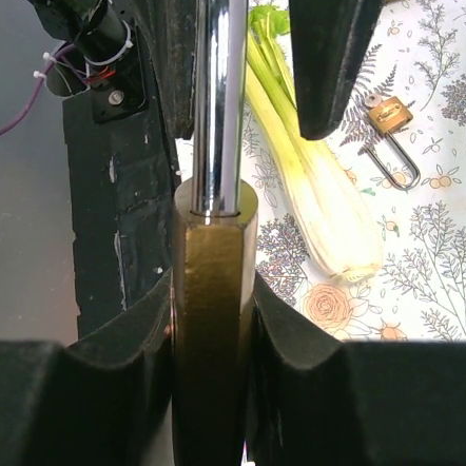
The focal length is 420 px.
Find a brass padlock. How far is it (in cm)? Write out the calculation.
Location: (389, 115)
Edges: (371, 122), (400, 101)
Apparent size = √((400 - 371)² + (122 - 101)²) = 36 px
True size ≈ 3.1 cm
Depth = focal length · true size / apparent size = 420 · 3.1 / 36 = 36.2 cm
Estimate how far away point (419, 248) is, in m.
0.34
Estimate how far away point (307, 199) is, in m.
0.34
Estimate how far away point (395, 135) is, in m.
0.37
